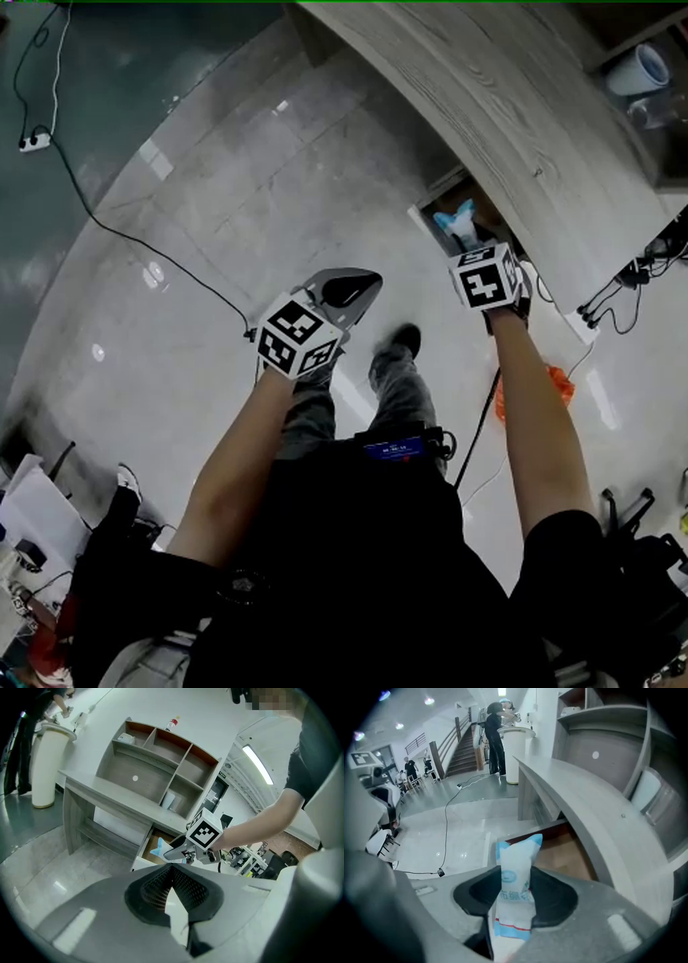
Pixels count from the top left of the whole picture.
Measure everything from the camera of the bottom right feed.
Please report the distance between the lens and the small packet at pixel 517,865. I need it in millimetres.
I'd estimate 92 mm.
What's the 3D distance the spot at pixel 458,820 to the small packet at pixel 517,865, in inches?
Around 49.7 in.
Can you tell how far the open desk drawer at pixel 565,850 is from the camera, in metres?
0.166 m from the camera.
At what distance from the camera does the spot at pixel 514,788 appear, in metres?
Around 1.091 m.
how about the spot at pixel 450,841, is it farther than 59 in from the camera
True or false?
False
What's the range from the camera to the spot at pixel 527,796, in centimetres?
Approximately 79.5 cm.
